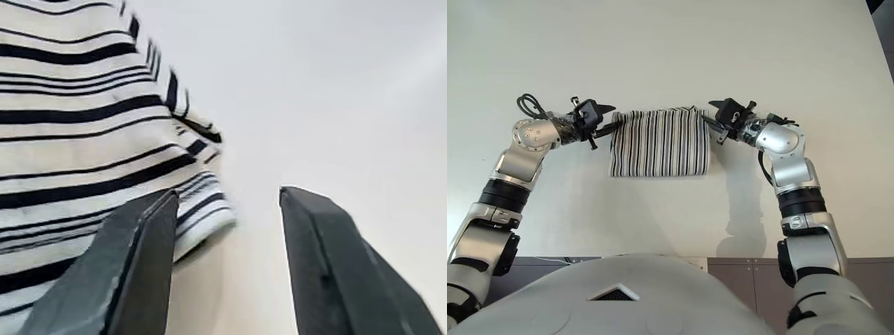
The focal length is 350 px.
Point (40,257) is at a depth of 90 mm.
The camera is separated from point (204,278) by 116 mm.
Comparing how far point (110,24) and point (170,198) are from the camera, the farther is point (110,24).
Along the camera's viewing axis, point (153,172) is 121 mm out.
Along the camera's viewing axis, point (140,79) is 140 mm out.
In camera coordinates, point (75,118) has a depth of 120 mm.
The actual distance between point (153,172) and point (75,118) is close to 32 mm.
